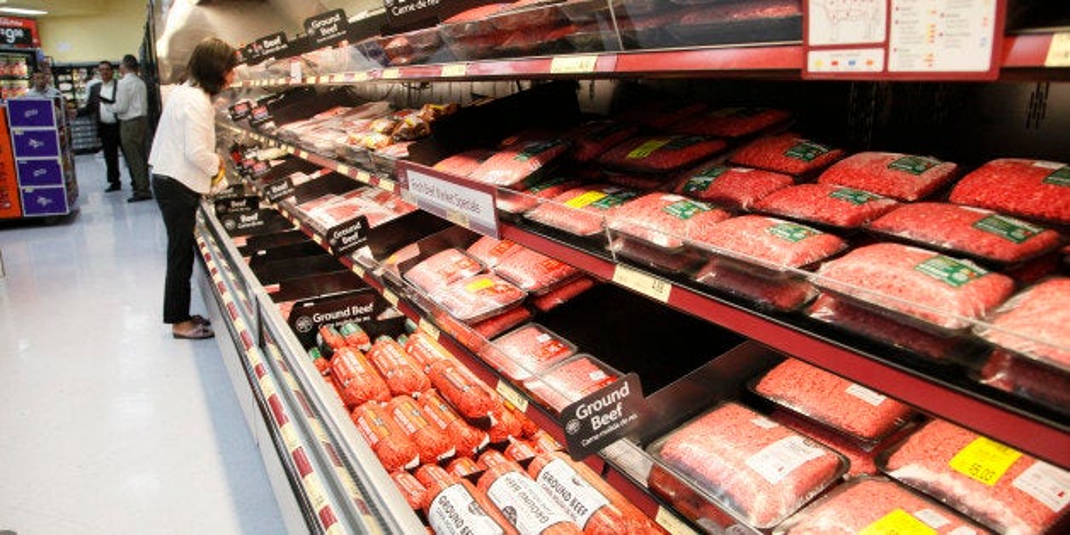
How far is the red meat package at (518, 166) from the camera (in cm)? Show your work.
Endpoints: (469, 178), (568, 144)
Physical size ≈ 29.6 cm
Size in the image = √((568 − 469)² + (178 − 144)²) = 105 px
Focal length ≈ 720 px
Distance from the camera = focal length × physical size ÷ size in the image = 720 × 29.6 ÷ 105 = 203.0 cm
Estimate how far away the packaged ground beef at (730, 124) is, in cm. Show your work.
Endpoints: (678, 123), (782, 122)
Physical size ≈ 25.9 cm
Size in the image = √((782 − 678)² + (123 − 122)²) = 104 px
Distance from the camera = focal length × physical size ÷ size in the image = 720 × 25.9 ÷ 104 = 179.3 cm
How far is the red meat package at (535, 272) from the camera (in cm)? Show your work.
Endpoints: (491, 268), (578, 272)
Physical size ≈ 25.6 cm
Size in the image = √((578 − 491)² + (272 − 268)²) = 87 px
Distance from the camera = focal length × physical size ÷ size in the image = 720 × 25.6 ÷ 87 = 211.9 cm
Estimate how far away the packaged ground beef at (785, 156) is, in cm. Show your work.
Endpoints: (729, 160), (842, 151)
Physical size ≈ 24.6 cm
Size in the image = √((842 − 729)² + (160 − 151)²) = 113 px
Distance from the camera = focal length × physical size ÷ size in the image = 720 × 24.6 ÷ 113 = 156.7 cm
